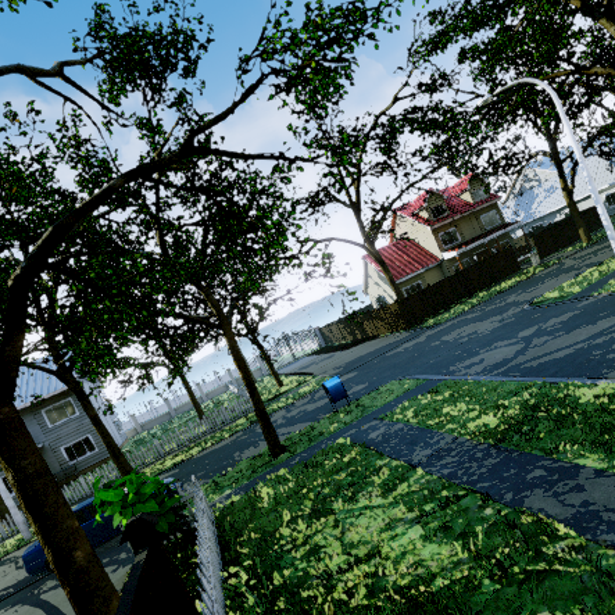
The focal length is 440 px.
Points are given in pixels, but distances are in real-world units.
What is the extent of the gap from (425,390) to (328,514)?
678 cm

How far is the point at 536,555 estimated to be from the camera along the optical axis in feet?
15.7

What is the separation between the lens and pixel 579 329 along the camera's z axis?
12.7 metres

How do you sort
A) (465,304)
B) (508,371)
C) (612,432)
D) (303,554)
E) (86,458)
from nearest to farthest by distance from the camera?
1. (612,432)
2. (303,554)
3. (508,371)
4. (465,304)
5. (86,458)

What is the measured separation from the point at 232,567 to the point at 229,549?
1.02 m

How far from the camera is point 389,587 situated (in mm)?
5445

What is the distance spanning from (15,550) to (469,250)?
36.8m

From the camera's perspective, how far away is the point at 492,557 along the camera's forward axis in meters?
4.98

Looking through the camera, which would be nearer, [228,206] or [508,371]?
[508,371]

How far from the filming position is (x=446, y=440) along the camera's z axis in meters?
9.23

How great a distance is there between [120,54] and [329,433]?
11939 mm

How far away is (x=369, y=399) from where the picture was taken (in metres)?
16.3

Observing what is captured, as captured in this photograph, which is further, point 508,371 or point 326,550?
point 508,371

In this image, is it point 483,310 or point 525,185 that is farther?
point 525,185

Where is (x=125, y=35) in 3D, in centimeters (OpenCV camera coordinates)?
(-431, -657, 1175)

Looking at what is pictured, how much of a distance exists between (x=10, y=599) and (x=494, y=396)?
15.0m

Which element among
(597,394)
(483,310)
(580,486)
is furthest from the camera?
(483,310)

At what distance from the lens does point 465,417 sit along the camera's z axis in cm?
1018

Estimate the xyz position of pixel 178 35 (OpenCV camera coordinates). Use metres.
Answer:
(-3.23, -6.99, 12.34)

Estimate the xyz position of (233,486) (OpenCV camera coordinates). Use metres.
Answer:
(-2.17, 5.51, 13.65)

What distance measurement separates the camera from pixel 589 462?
6038 millimetres

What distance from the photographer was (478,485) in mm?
6917

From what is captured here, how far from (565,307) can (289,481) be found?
1240 centimetres
